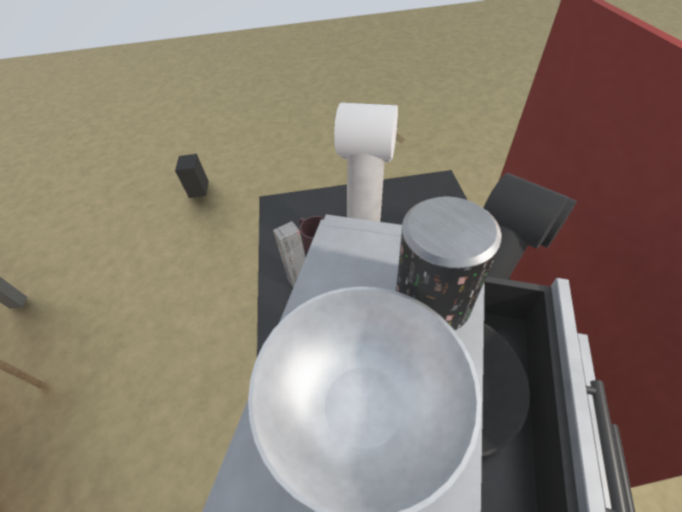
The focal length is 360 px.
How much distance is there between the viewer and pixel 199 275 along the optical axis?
1890mm

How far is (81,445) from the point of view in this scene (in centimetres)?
139.2

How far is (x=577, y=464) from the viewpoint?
288 mm

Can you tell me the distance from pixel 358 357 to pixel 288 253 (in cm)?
50.4

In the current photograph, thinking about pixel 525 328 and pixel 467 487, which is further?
pixel 525 328

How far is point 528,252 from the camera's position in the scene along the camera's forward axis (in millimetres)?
1120

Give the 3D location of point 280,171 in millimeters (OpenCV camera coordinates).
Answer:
(-402, -561, 2405)

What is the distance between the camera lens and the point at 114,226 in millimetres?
2169

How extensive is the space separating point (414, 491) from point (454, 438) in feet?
0.146

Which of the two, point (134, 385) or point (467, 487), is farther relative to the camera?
point (134, 385)

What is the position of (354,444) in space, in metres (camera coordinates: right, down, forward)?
(0.010, 0.146, 0.279)

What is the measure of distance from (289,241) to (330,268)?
1.301 ft

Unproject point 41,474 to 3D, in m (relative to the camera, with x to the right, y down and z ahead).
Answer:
(-1.115, 0.811, 1.338)

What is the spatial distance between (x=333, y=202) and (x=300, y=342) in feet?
2.697

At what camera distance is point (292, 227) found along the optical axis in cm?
77.7

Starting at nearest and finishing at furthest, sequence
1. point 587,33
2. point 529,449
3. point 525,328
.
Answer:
1. point 529,449
2. point 525,328
3. point 587,33

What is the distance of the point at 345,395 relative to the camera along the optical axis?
0.995 feet

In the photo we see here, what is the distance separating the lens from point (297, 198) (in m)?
1.118

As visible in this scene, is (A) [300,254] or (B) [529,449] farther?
(A) [300,254]

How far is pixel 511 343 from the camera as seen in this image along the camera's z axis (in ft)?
1.415

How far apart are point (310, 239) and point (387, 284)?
536mm

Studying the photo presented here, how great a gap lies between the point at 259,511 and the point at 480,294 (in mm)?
267

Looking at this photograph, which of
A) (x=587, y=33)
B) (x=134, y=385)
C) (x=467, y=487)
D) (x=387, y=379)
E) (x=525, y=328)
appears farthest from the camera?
(x=134, y=385)
